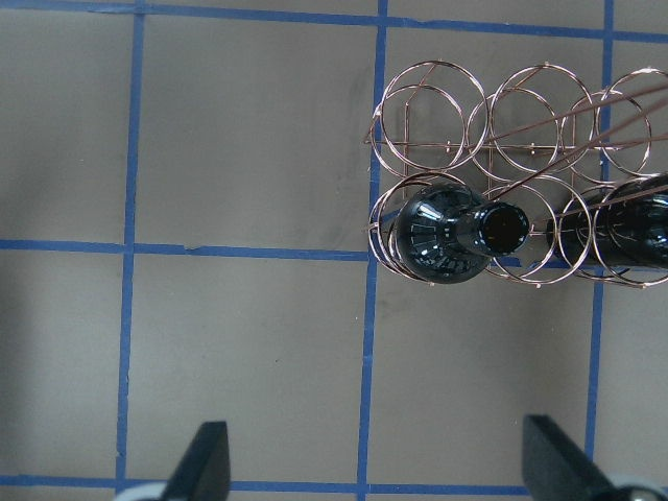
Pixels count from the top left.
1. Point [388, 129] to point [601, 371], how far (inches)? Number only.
13.2
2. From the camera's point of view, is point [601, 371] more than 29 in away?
nope
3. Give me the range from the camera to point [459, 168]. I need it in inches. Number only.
19.5
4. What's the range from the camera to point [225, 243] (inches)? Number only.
19.1
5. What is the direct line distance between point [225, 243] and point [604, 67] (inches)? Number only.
17.0
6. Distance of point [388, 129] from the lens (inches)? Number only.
19.3
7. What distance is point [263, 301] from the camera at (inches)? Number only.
19.2
